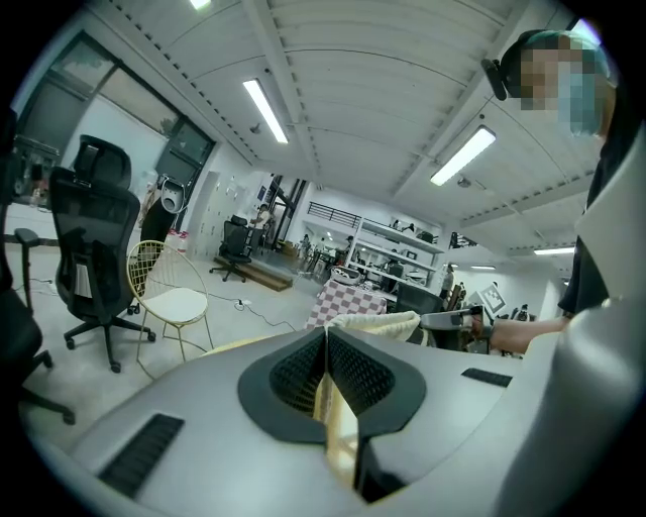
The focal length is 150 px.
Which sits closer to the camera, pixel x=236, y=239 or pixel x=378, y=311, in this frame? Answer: pixel x=378, y=311
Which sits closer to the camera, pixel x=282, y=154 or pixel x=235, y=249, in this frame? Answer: pixel x=235, y=249
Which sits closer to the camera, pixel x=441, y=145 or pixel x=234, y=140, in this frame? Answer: pixel x=441, y=145
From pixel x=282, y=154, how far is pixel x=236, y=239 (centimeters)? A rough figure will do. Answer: 238
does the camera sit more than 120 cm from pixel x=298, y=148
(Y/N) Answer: Y
